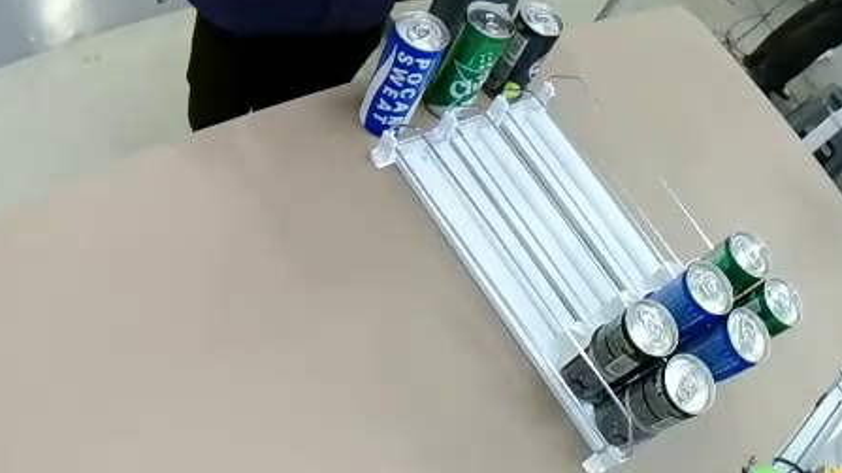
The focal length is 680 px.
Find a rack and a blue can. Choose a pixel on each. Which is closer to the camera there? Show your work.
Rack: pixel (562, 251), depth ~ 70.0 cm
Blue can: pixel (419, 38), depth ~ 58.0 cm
Compare the depths: 58.0 < 70.0
Answer: blue can
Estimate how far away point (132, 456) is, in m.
0.456
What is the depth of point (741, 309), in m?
0.581
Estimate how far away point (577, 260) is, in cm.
70.3
